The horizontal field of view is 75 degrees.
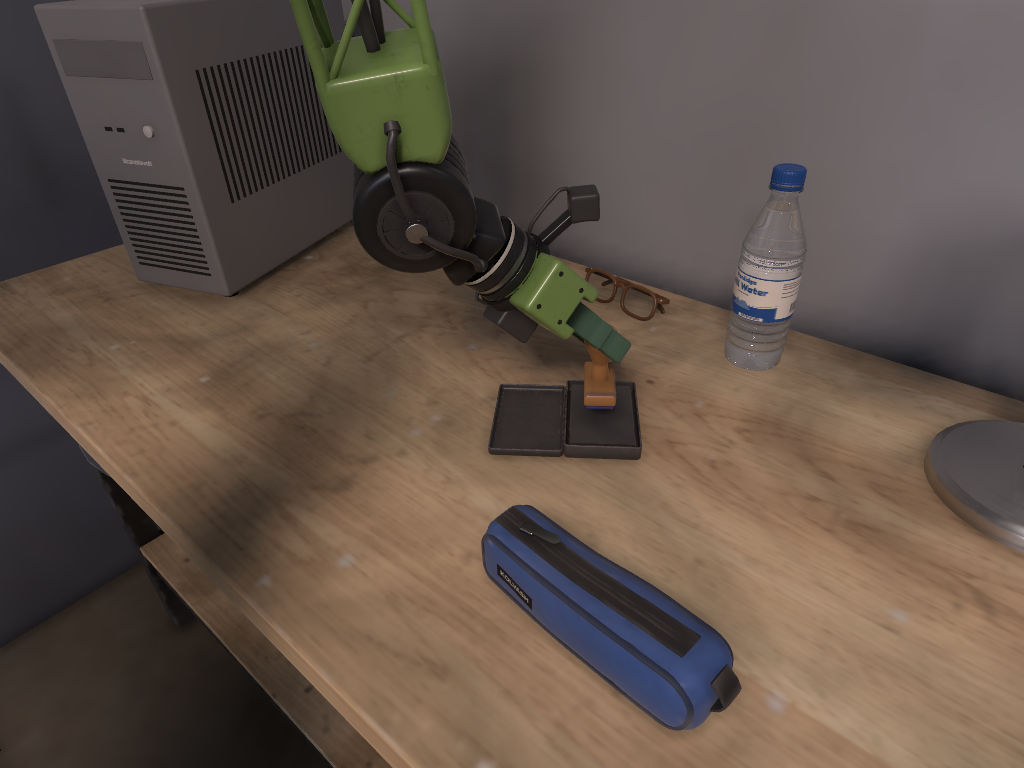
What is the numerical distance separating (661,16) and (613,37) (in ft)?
0.228

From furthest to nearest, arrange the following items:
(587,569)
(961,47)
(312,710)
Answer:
(312,710)
(961,47)
(587,569)

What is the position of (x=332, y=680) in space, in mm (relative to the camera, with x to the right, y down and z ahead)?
(-121, 200, 446)

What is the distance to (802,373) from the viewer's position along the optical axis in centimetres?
73.1

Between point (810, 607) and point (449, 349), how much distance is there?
0.476 m

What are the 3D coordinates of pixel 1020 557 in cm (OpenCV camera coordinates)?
(39.4, 13.5, 51.3)

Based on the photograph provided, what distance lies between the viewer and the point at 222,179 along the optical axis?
0.856 metres

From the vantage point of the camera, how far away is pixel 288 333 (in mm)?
841

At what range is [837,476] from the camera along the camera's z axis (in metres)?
0.594

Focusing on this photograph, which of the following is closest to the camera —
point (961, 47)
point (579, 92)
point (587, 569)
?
point (587, 569)

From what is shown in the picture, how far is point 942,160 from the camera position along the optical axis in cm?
65.0

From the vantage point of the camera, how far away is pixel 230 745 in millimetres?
1170

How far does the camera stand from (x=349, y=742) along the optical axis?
923 millimetres

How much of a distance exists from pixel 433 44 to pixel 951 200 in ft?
1.823

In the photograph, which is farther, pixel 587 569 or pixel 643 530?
pixel 643 530

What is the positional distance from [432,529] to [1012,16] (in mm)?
664

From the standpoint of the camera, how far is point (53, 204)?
1146 mm

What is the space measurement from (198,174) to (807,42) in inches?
28.05

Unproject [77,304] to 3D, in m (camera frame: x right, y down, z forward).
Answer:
(-0.609, -0.111, 0.927)

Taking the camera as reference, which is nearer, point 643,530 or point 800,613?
point 800,613

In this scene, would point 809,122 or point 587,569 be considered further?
point 809,122

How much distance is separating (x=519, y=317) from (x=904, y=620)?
362 millimetres

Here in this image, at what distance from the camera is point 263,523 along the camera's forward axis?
56.8 cm
